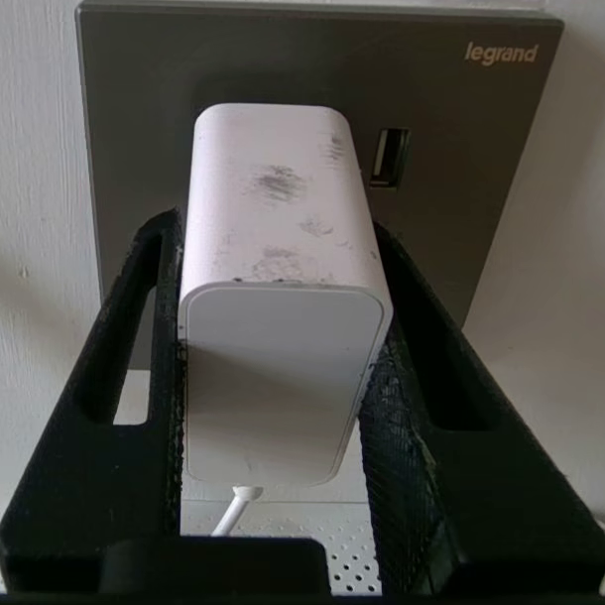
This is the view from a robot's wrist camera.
Not the pixel distance, the real one: how far is the router from the adapter? (Unit: centimetres) Answer in JSON.
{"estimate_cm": 14.6}

So how long's the adapter? (Unit: centimetres) Answer in JSON.
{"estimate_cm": 7.2}

What width must the gripper clear to close on the adapter? (Unit: centimetres) Answer in JSON.
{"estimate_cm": 3.0}

I'd like the distance from the camera to the router. (Unit: centimetres) Answer in JSON.
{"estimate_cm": 20.2}

Compare the depth of the dark grey wall socket and the adapter; which is closer to the camera? Answer in JSON.
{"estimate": "adapter"}

